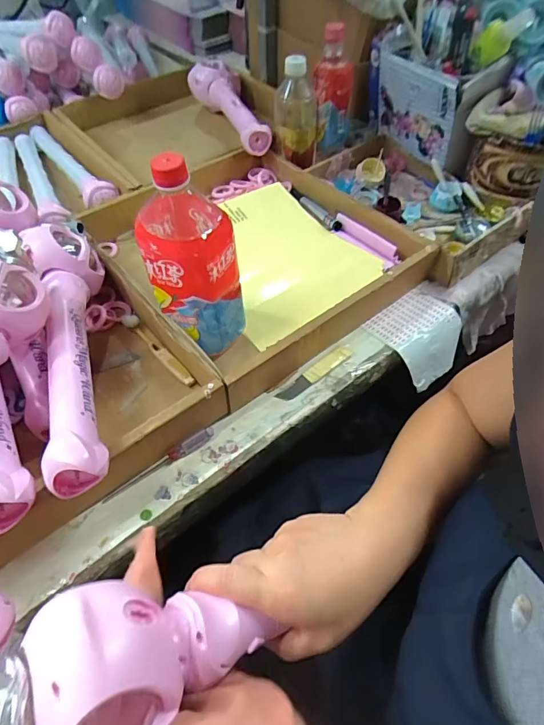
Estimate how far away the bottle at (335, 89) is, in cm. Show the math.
Edges: (333, 21), (333, 153)
True size parallel to the image plane ≈ 20.7 cm
Size in pixels = 153 − 21 = 132 px
Focal length ≈ 440 px
Distance = focal length × true size / size in pixels = 440 × 20.7 / 132 = 69.0 cm
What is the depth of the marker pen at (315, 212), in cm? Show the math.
Edges: (290, 189), (340, 230)
True size parallel to the image plane ≈ 10.0 cm
Size in pixels = √((340 − 290)² + (230 − 189)²) = 65 px
Distance = focal length × true size / size in pixels = 440 × 10.0 / 65 = 67.7 cm
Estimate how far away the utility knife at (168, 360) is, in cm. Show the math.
Edges: (136, 327), (193, 386)
True size parallel to the image plane ≈ 9.5 cm
Size in pixels = √((193 − 136)² + (386 − 327)²) = 82 px
Distance = focal length × true size / size in pixels = 440 × 9.5 / 82 = 51.0 cm
